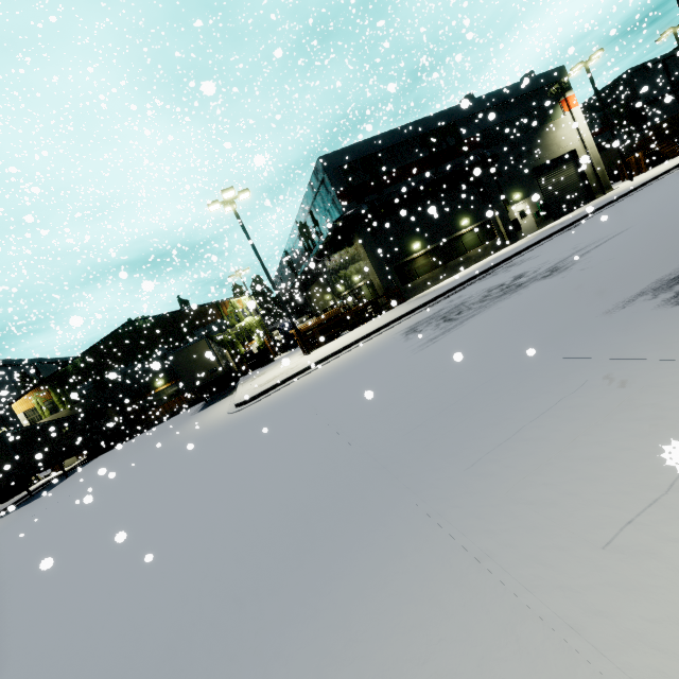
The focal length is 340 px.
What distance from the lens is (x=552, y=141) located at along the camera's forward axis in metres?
27.5

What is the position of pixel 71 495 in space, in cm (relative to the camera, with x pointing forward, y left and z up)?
(1438, 1134, -663)

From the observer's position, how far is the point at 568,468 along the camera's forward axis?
9.27 ft

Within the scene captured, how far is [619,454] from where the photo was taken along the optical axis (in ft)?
8.89

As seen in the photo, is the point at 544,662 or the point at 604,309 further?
the point at 604,309

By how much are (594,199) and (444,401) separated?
33063 millimetres

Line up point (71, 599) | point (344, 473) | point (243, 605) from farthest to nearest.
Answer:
point (71, 599) > point (344, 473) > point (243, 605)

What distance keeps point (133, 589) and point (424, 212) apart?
2491 centimetres

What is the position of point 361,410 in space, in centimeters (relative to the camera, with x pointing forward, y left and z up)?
(682, -44, -142)

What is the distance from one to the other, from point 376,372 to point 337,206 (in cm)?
1708

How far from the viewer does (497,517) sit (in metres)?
2.70

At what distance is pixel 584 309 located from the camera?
20.2 feet

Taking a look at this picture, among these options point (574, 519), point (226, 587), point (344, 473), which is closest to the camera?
point (574, 519)

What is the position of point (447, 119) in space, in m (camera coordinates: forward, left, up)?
(24.64, -7.82, 15.98)

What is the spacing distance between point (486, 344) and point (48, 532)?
13.2m

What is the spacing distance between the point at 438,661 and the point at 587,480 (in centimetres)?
169

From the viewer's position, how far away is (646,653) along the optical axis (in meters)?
1.57

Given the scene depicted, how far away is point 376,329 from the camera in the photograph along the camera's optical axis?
1609cm

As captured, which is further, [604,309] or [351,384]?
[351,384]

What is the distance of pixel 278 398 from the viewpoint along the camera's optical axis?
497 inches

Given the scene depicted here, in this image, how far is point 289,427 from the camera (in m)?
8.20

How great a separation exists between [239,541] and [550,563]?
11.5 feet

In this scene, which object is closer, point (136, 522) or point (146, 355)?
point (136, 522)
